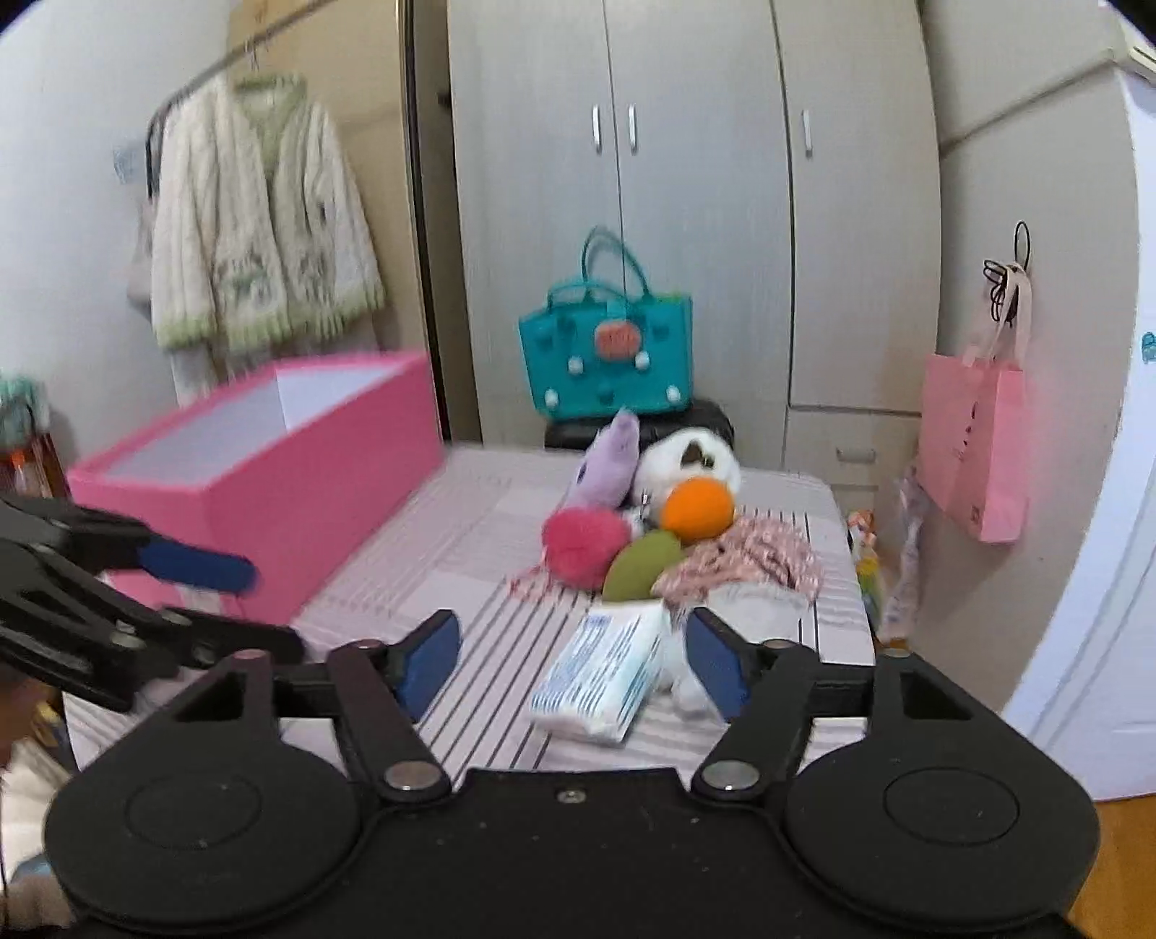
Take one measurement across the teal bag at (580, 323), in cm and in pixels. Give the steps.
Actual size ≈ 31.3 cm
Edges: (518, 328), (691, 315)
Size in pixels = √((691 - 518)² + (328 - 315)²) = 173 px
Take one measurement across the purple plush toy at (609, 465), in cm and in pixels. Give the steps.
Actual size ≈ 3.8 cm
Edges: (585, 454), (633, 477)
Size in pixels = √((633 - 585)² + (477 - 454)²) = 53 px
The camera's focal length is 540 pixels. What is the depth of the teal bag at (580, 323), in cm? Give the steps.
Depth = focal length · actual size / size in pixels = 540 · 31.3 / 173 = 97.7 cm
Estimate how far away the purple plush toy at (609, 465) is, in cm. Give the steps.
Depth = focal length · actual size / size in pixels = 540 · 3.8 / 53 = 38.7 cm
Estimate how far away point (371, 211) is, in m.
1.17
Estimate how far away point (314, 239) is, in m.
1.04
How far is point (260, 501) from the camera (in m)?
0.28
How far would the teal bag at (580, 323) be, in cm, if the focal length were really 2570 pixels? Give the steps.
Depth = focal length · actual size / size in pixels = 2570 · 31.3 / 173 = 465.0 cm
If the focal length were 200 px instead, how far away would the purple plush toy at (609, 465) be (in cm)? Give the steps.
Depth = focal length · actual size / size in pixels = 200 · 3.8 / 53 = 14.3 cm
